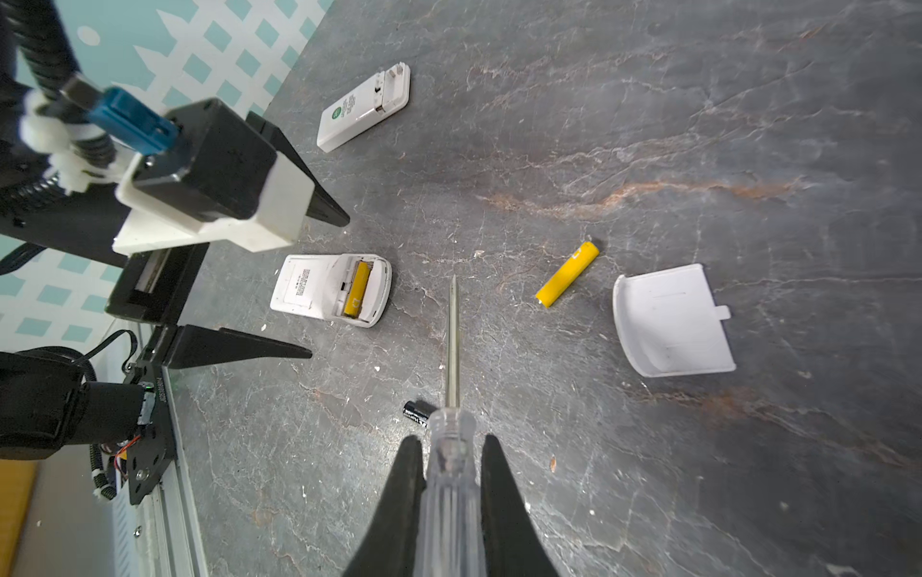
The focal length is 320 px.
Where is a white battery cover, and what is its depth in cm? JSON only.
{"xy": [671, 320], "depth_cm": 16.0}
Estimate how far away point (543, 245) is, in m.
0.21
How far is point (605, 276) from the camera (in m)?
0.18
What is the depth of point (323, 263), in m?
0.31
